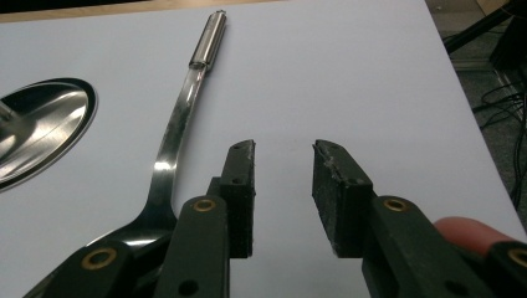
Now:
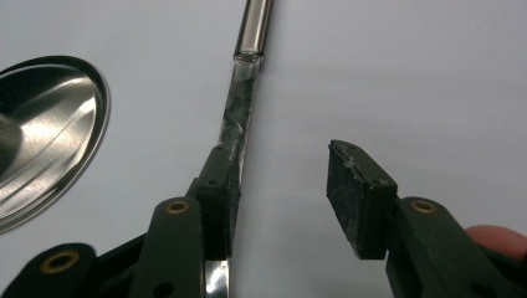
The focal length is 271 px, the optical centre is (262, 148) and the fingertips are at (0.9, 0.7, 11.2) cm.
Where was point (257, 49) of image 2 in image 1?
[206, 59]
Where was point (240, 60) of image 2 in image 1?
[192, 67]
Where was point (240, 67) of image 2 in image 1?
[192, 70]
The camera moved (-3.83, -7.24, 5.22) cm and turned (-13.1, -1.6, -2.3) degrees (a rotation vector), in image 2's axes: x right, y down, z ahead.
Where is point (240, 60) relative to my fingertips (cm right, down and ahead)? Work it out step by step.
Same point in image 1: (192, 67)
Lens distortion: small
With the camera's turn undone = (192, 67) rotated by (13.1, 1.6, 2.3) degrees = (198, -9)
Disparity in y = -9 − 60 = -69 px
Pixels from centre = -9 − 148 = -157 px
Depth = (focal length × move down − pixels from centre × move ahead) ÷ disparity = (271 × (-7.24) − (-157) × 5.22) ÷ (-69) = (-1962.04 − (-819.54)) ÷ (-69) = -1142.5 ÷ (-69) = 16.6 cm
Right of the camera = (x − centre x) × depth ÷ focal length = (240 − 262) × 16.6 ÷ 271 = -1.3 cm
Down from the camera = (y − centre y) × depth ÷ focal length = (60 − 148) × 16.6 ÷ 271 = -5.4 cm
Offset = (right, down, depth) − fingertips = (-1.3, -5.4, 16.6) − (0.9, 0.7, 11.2) = (-2.2, -6.1, 5.4) cm
Would the fingertips close on that exact spot? no
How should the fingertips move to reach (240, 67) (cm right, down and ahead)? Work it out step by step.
Same point in image 1: (192, 70)
Lens distortion: small
With the camera's turn undone = (192, 70) rotated by (13.1, 1.6, 2.3) degrees = (198, -5)
Disparity in y = -5 − 67 = -72 px
Pixels from centre = -5 − 148 = -153 px
Depth = (focal length × move down − pixels from centre × move ahead) ÷ disparity = (271 × (-7.24) − (-153) × 5.22) ÷ (-72) = (-1962.04 − (-798.66)) ÷ (-72) = -1163.38 ÷ (-72) = 16.2 cm
Right of the camera = (x − centre x) × depth ÷ focal length = (240 − 262) × 16.2 ÷ 271 = -1.3 cm
Down from the camera = (y − centre y) × depth ÷ focal length = (67 − 148) × 16.2 ÷ 271 = -4.8 cm
Offset = (right, down, depth) − fingertips = (-1.3, -4.8, 16.2) − (0.9, 0.7, 11.2) = (-2.2, -5.5, 5.0) cm
Would the fingertips close on that exact spot? no
